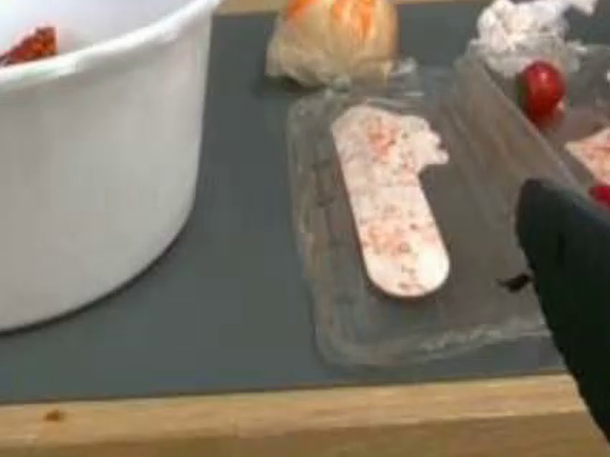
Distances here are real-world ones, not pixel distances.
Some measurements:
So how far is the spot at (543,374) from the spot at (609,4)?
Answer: roughly 39.8 cm
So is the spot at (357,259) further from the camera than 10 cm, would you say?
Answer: yep
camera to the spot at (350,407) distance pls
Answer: roughly 26.3 cm
